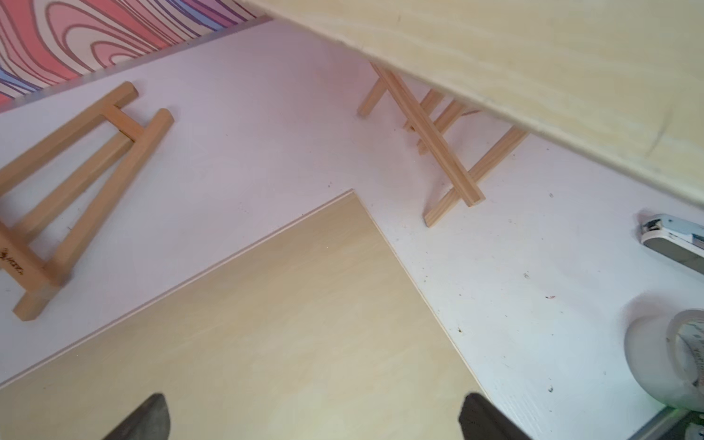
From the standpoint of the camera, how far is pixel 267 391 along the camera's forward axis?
321mm

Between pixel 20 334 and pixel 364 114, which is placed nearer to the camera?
pixel 20 334

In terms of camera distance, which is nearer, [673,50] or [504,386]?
[673,50]

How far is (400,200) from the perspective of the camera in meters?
0.441

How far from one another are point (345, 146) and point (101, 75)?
385 mm

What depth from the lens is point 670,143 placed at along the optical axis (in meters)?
0.107

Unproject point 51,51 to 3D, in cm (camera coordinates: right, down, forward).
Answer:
(-42.9, -22.5, 40.9)

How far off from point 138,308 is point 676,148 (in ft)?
1.387

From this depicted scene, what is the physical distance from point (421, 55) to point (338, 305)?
285mm

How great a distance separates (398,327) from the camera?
372 millimetres

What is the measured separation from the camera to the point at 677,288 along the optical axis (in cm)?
45.3

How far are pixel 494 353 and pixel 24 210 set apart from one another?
592 millimetres

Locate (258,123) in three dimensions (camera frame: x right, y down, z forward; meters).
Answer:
(-0.138, -0.131, 0.451)

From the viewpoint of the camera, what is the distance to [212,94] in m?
0.456

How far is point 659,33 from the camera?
113 millimetres

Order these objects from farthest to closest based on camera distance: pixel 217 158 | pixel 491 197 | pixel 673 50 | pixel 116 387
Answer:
pixel 491 197 → pixel 217 158 → pixel 116 387 → pixel 673 50

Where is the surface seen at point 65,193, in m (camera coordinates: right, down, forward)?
(-0.357, -0.031, 0.353)

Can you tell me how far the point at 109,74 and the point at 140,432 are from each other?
1.808 feet

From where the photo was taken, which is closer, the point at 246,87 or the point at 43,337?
the point at 43,337

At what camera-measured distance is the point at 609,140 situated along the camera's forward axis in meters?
0.112

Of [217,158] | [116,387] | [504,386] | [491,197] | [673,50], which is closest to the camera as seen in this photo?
[673,50]

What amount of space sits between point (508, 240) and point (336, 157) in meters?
0.252

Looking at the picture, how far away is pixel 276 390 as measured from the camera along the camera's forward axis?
0.324 meters
